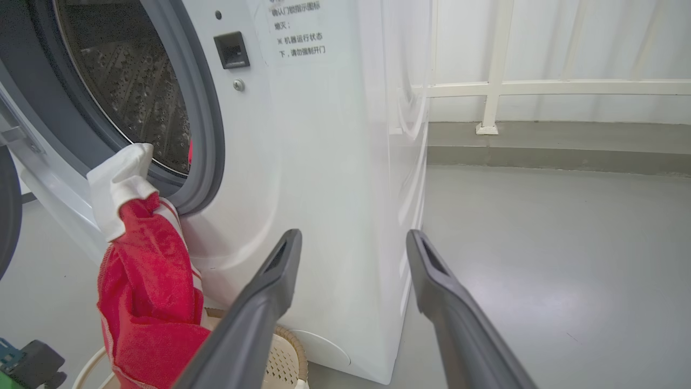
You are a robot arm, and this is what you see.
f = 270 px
Question: What is the depth value of the dimpled steel drum at 129,80 in mm?
Answer: Approx. 468 mm

Question: Determine whether the washing machine at 323,162 or the point at 129,77 is closer to the camera.
Answer: The washing machine at 323,162

Question: Between the point at 313,147 and the point at 312,76, which is at greater depth?
Answer: The point at 313,147

